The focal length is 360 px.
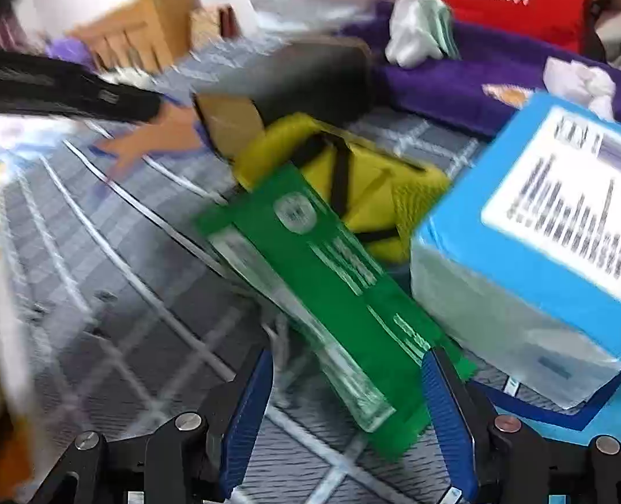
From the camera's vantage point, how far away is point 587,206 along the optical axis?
0.108m

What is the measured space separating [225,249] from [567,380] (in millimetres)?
142

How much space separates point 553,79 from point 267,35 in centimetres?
41.2

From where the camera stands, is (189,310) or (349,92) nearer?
(189,310)

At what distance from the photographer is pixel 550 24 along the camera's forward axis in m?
0.271

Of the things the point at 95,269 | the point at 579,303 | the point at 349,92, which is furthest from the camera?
the point at 349,92

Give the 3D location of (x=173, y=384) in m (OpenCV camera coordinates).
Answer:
(-0.069, 0.064, 0.157)

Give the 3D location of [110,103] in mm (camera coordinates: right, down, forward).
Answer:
(-104, -75, 149)

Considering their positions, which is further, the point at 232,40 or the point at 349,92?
the point at 232,40

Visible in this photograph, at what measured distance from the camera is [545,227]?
0.350 feet

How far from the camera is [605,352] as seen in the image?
78 mm

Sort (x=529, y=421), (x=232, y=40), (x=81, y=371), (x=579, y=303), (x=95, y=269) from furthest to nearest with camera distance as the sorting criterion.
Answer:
(x=232, y=40)
(x=95, y=269)
(x=81, y=371)
(x=529, y=421)
(x=579, y=303)

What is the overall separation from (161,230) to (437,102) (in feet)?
0.714

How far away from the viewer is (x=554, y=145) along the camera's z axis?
0.133 metres

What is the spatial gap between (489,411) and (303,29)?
53.3 cm

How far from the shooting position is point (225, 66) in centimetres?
42.4

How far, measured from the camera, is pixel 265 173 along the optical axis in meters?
0.180

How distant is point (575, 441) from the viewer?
9.9cm

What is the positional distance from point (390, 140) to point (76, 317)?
0.250 m

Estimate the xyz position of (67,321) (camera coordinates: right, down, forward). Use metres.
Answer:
(-0.163, 0.044, 0.192)

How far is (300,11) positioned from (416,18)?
0.614 ft

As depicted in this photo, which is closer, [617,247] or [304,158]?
[617,247]

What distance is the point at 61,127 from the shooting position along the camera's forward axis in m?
0.824
